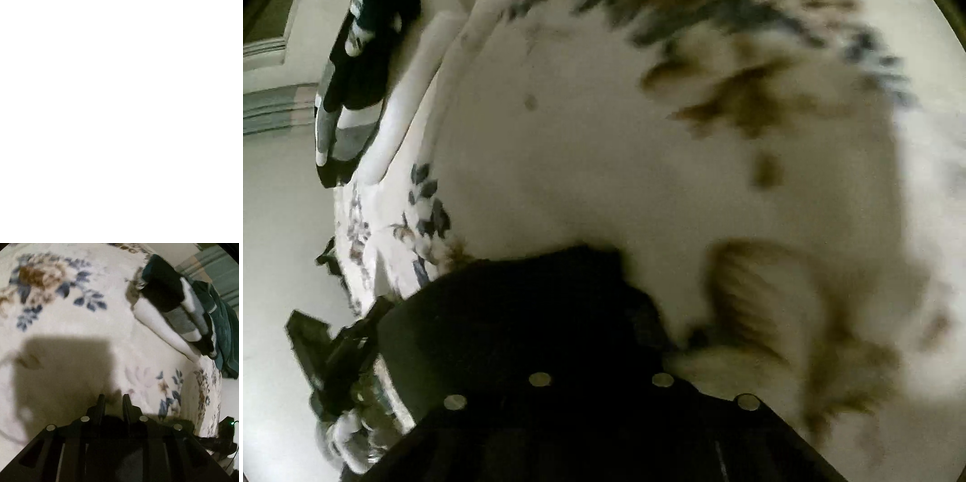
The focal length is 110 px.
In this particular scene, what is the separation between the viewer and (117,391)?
13.1 centimetres

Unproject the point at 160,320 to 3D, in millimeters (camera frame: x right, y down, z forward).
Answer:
(78, -78, 193)

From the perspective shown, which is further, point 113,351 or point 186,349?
point 186,349

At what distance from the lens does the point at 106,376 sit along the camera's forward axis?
128 mm

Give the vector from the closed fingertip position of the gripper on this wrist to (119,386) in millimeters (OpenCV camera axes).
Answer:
(9, -10, 6)

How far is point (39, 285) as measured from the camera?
0.310ft

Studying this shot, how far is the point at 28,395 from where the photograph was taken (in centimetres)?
7.5

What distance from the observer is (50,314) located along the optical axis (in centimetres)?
10.1

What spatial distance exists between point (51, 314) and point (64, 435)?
4.68 inches

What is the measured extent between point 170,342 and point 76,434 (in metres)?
0.237

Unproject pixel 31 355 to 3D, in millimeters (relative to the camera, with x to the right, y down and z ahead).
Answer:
(-84, -7, 84)

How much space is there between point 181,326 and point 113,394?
177mm

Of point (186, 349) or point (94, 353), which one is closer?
point (94, 353)

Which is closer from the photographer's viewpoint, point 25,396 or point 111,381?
point 25,396

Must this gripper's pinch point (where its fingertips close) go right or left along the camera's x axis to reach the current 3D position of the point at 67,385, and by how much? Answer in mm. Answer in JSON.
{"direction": "left", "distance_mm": 41}

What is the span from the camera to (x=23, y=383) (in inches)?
2.95

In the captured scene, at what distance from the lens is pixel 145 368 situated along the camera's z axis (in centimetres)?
16.7

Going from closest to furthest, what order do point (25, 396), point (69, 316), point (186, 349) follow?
point (25, 396)
point (69, 316)
point (186, 349)

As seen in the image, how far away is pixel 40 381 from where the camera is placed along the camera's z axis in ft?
0.280

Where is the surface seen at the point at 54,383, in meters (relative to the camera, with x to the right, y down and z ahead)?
(-0.062, 0.019, 0.093)

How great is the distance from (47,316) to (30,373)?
0.211 ft

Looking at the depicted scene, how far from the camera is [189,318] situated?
163mm

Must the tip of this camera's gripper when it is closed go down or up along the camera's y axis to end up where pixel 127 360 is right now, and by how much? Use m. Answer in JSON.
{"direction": "up", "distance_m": 0.042}

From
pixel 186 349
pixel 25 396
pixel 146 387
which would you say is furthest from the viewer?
pixel 186 349

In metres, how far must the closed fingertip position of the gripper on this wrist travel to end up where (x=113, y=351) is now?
0.055

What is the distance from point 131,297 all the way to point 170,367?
15.8 centimetres
